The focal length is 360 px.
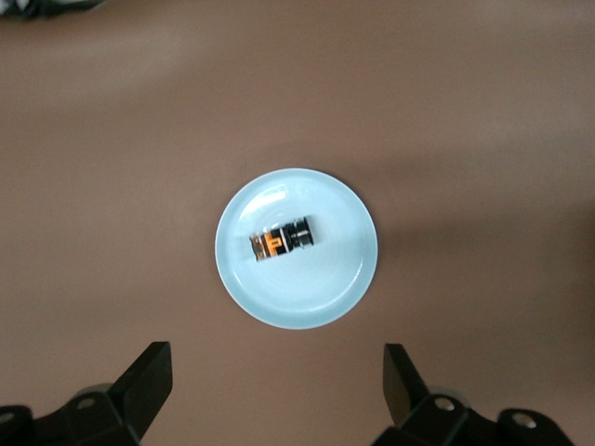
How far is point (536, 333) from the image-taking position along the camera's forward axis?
427 millimetres

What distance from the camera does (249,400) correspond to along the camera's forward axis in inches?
17.94

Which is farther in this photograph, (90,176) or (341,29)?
(90,176)

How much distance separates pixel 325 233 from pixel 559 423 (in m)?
0.370

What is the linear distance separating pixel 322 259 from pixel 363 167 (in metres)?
0.117

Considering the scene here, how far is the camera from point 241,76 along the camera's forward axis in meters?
0.411

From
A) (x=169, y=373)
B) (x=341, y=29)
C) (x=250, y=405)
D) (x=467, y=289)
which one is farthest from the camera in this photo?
(x=250, y=405)

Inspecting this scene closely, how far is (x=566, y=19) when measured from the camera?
387 millimetres

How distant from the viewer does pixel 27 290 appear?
45.4 cm

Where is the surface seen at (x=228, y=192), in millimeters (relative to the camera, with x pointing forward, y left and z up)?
(427, 85, 40)

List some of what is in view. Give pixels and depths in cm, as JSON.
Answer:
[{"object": "blue plate", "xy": [325, 297], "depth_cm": 43.0}]

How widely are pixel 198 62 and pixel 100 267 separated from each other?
275mm

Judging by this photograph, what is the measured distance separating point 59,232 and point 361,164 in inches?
14.86

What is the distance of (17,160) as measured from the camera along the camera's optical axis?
1.429 feet

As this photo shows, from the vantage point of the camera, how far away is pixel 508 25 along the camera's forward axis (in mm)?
390

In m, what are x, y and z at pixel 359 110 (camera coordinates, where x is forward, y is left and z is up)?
(0.408, -0.067, 0.133)

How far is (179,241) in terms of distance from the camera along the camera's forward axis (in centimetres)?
43.7

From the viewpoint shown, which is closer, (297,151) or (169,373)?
(169,373)
